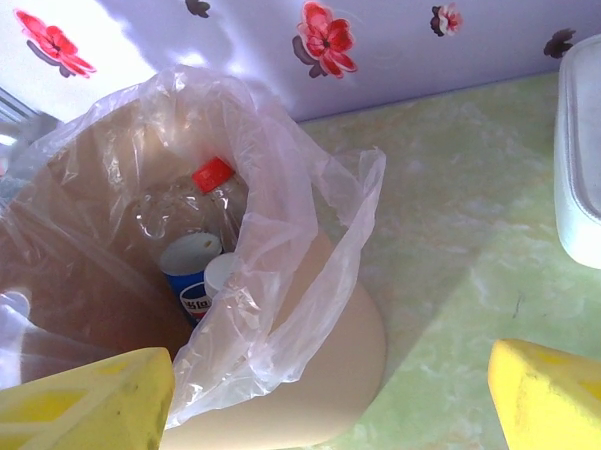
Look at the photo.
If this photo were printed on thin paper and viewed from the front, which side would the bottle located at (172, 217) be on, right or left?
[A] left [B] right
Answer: A
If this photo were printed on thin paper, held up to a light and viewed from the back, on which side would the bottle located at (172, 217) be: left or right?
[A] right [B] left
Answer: A
